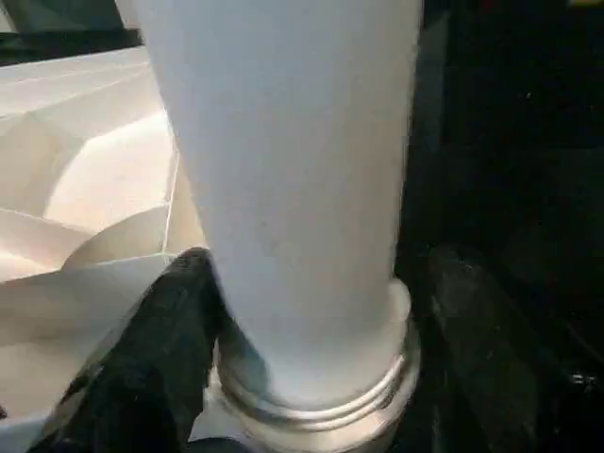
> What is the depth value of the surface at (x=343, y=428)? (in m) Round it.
Maybe 0.08 m.
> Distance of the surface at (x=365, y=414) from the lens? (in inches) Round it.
About 3 in from the camera.
